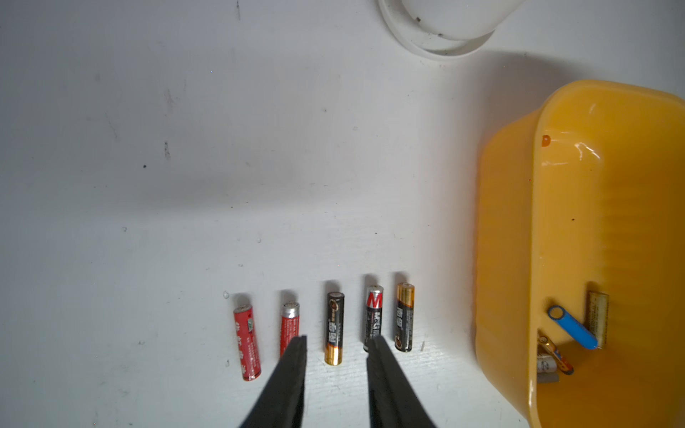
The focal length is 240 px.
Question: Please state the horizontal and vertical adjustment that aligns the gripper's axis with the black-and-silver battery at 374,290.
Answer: 28 millimeters right, 50 millimeters down

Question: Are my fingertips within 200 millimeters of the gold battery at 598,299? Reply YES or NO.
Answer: NO

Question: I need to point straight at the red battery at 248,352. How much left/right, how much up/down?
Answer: 65 millimeters left, 75 millimeters down

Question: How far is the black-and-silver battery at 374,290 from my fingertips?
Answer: 99 millimeters

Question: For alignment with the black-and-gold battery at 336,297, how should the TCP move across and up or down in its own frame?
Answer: 2 millimeters left, 51 millimeters down

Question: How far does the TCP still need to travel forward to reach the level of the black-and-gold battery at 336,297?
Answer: 73 millimeters

